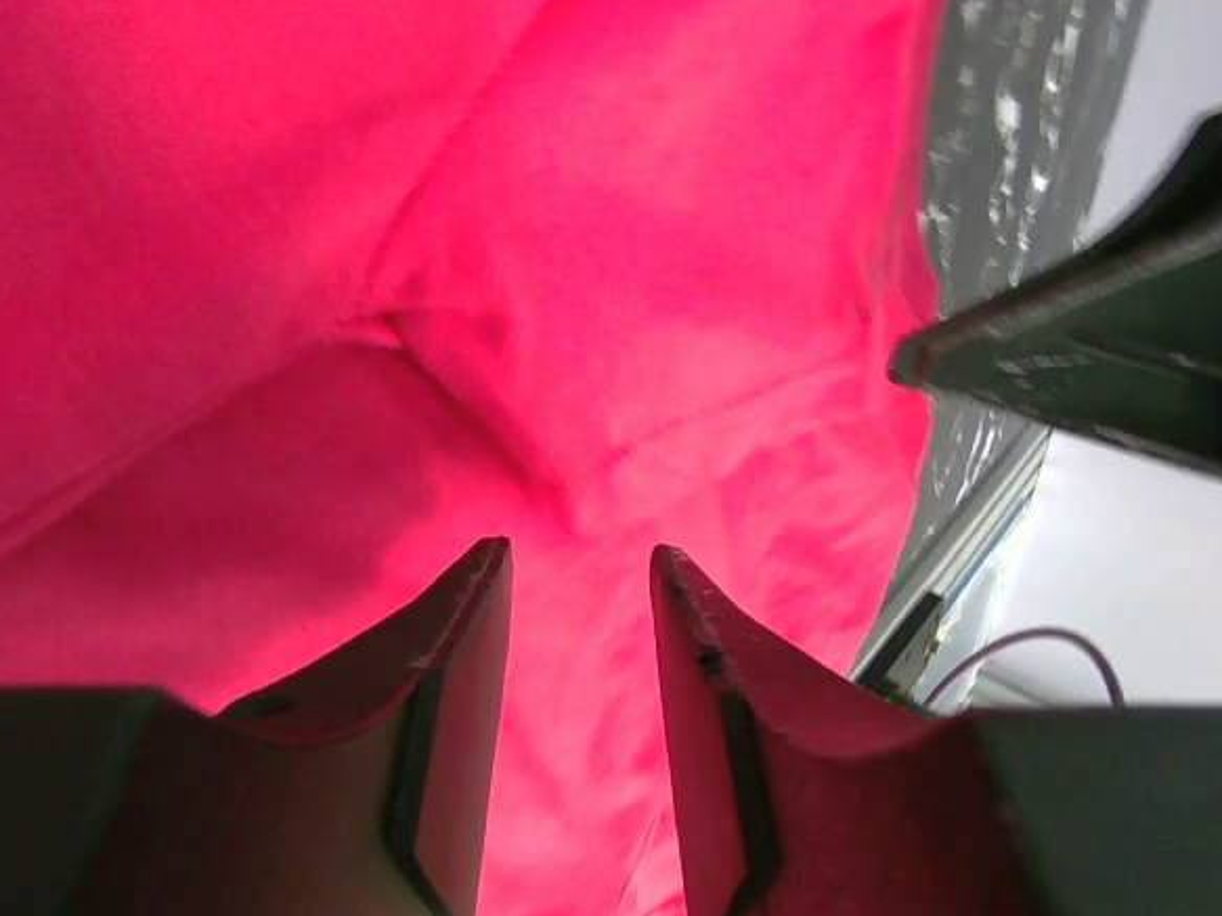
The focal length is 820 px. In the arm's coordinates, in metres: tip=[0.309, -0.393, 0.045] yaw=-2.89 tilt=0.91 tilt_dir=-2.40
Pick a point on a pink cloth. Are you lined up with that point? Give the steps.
Pink cloth: at (338, 267)
Spot straight below the gripper: (484, 514)
Gap right in the image ≈ -0.029 m
Gap up in the image ≈ 0.056 m
Image right, in the arm's axes = (cos(yaw), sin(yaw)) = (cos(-2.89), sin(-2.89)) = (-0.969, -0.249)
Image up, in the arm's axes = (-sin(yaw), cos(yaw)) = (0.249, -0.969)
Move = gap right × image right + gap up × image up = -0.029 × (-0.969, -0.249) + 0.056 × (0.249, -0.969) = (0.042, -0.047) m
New position = tip + move = (0.309, -0.393) + (0.042, -0.047) = (0.351, -0.440) m
Length of the move = √(0.042² + (-0.047)²) = 0.063 m
Lined up (within 0.02 m)? 0.063 ≥ 0.02, so no
